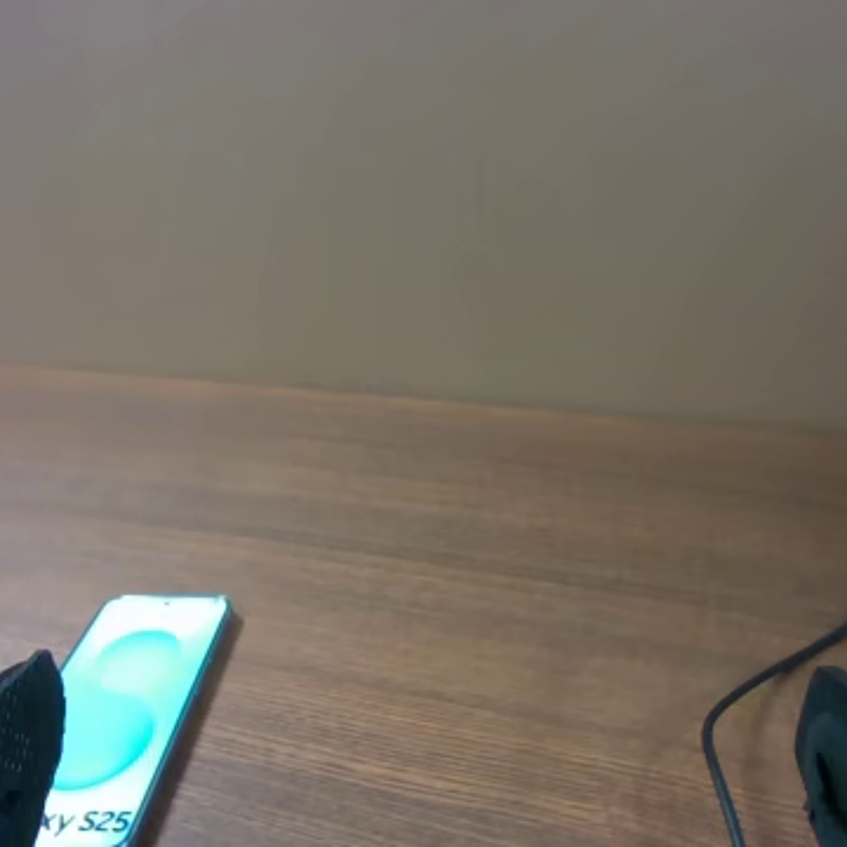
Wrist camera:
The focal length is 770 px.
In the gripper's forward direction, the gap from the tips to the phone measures 21.1 centimetres.
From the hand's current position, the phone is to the left.
